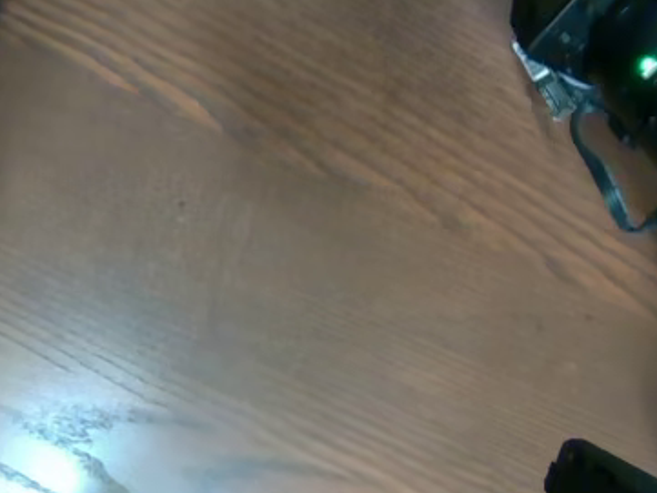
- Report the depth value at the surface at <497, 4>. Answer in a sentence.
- The camera is 44.0 centimeters from the surface at <497, 4>.
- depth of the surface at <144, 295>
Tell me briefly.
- 37.5 centimeters or so.
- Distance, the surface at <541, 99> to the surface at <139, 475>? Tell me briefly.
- Estimated: 38.0 centimeters.
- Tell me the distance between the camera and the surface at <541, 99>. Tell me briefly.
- Close to 44.4 centimeters.
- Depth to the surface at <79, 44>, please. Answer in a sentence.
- The surface at <79, 44> sits about 37.3 centimeters away.
